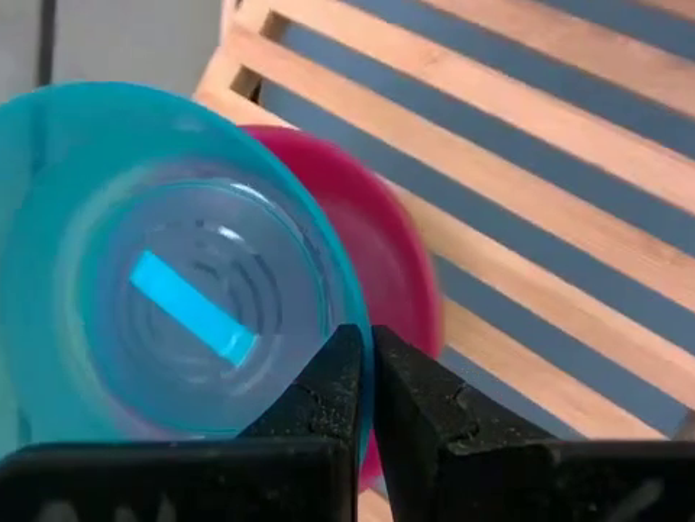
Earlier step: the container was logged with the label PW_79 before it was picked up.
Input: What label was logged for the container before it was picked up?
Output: PW_79
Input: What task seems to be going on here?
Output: The gripper seems to be moving one container, with a small item inside it, over or near another one.
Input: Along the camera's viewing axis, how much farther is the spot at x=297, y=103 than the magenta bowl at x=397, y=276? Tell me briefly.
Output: 2.8 inches, approximately.
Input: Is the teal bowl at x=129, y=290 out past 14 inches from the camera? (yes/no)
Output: No
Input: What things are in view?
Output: Teal bowl, small blue piece, magenta bowl, wooden slats, black gripper, grey floor
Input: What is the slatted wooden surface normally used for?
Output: A slatted wooden surface like this is normally used for sitting on or for setting things on.
